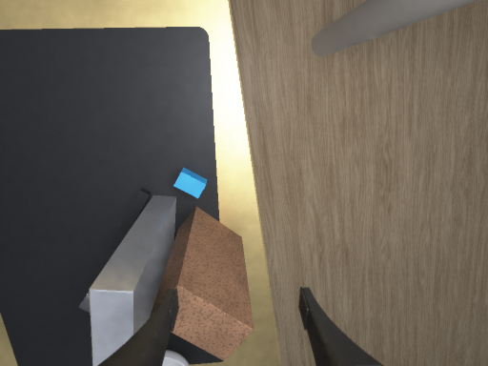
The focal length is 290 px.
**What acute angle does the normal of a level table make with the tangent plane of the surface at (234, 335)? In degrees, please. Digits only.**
90

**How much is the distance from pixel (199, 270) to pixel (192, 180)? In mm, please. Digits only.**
116

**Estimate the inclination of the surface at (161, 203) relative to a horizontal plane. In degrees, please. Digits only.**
90

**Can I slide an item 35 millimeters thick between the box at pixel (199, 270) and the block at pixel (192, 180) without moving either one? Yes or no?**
no

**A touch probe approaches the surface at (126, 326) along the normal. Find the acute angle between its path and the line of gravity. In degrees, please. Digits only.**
0

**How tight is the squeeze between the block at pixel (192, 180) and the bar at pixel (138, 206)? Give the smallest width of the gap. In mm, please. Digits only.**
34

